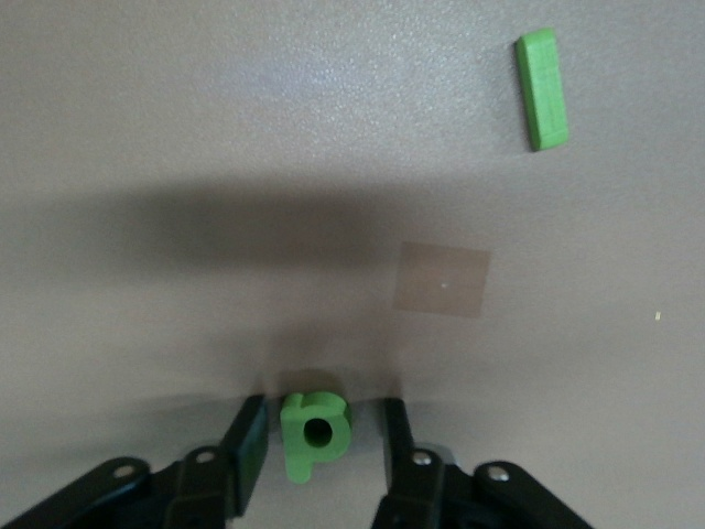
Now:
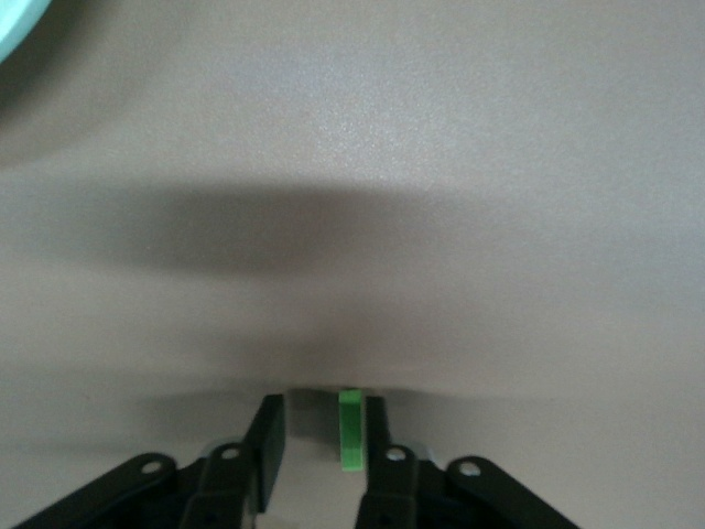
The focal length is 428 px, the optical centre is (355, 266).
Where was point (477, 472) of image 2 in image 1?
on the gripper
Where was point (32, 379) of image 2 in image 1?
[136, 129]
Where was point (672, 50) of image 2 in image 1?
out of view
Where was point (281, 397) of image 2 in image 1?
on the gripper
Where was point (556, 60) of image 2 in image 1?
out of view
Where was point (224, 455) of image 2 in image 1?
on the gripper
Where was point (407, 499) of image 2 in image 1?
on the gripper
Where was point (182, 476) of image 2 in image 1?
on the gripper
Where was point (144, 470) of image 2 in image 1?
on the gripper
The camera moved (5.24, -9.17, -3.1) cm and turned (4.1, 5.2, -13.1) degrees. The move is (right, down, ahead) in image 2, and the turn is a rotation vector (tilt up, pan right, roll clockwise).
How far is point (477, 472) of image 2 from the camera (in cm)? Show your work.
Match in image 1: it moves with the camera, so can't triangulate
Estimated depth ≈ 10.6 cm
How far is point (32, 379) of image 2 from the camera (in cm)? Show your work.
Match in image 1: (136, 129)
Lens distortion: small
With the camera's turn undone = (136, 129) rotated by (-4.1, -5.2, 13.1) degrees = (126, 105)
Parallax in y = 105 - 379 = -274 px
Pixels from centre = 105 - 266 = -161 px
Depth = (focal length · move down - pixels from centre · move ahead) / parallax = (428 · (-9.17) - (-161) · (-3.1)) / (-274) = (-3924.76 - 499.1) / (-274) = -4423.86 / (-274) = 16.1 cm
